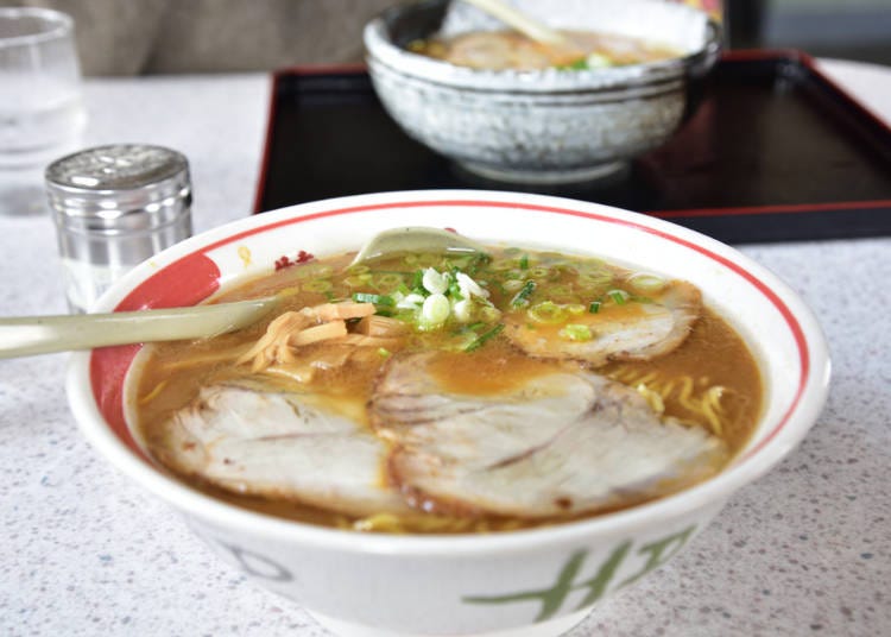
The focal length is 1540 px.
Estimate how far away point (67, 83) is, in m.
0.72
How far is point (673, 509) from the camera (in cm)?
35.2
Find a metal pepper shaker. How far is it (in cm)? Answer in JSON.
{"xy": [115, 212], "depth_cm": 54.8}
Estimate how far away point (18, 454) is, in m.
0.49
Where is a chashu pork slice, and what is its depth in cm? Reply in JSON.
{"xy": [534, 443], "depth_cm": 39.3}
